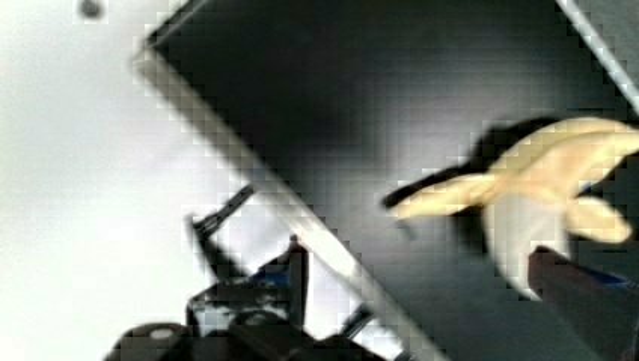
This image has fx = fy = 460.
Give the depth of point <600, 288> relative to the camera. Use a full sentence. Point <600, 288> lies at roughly 12.8 cm from the camera.
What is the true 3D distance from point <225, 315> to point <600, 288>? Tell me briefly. Straight-line distance, point <225, 315> to point <600, 288>: 10.1 cm.
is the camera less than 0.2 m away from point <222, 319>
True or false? true
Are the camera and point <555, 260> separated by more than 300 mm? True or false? false
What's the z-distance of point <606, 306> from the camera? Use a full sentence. Relative to the camera, point <606, 306> sits at a depth of 12.4 cm.
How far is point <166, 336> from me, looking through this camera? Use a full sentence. Relative to the camera, point <166, 336> sits at a depth of 9.3 cm.
